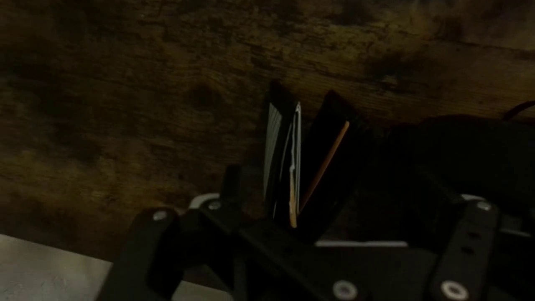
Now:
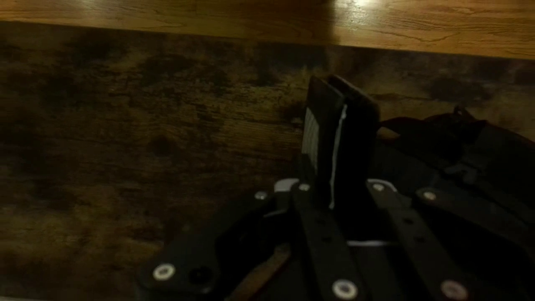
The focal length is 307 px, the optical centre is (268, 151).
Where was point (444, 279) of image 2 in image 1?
on the gripper
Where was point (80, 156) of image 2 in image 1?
[104, 100]
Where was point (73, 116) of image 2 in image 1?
[94, 48]
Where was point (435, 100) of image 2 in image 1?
out of view
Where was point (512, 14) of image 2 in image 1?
out of view
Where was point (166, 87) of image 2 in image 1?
[212, 16]
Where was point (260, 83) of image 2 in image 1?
[345, 20]
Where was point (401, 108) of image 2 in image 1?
out of view
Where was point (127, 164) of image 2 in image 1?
[159, 115]
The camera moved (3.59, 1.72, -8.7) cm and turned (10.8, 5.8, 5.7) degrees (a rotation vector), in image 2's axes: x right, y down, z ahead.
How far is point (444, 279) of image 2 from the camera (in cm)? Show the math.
Match in image 1: it moves with the camera, so can't triangulate
Depth by eye ≈ 7.3 cm
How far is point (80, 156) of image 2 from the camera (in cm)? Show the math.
Match in image 1: (104, 100)
Lens distortion: small
Corrected for the turn = (104, 100) rotated by (-10.8, -5.8, -5.7) degrees = (62, 176)
Parallax in y = 176 − 156 = 20 px
Pixels from centre = 176 − 151 = 25 px
Depth = (focal length × move down − pixels from centre × move ahead) ÷ parallax = (307 × 1.72 − 25 × (-8.7)) ÷ 20 = (528.04 − (-217.5)) ÷ 20 = 745.54 ÷ 20 = 37.3 cm
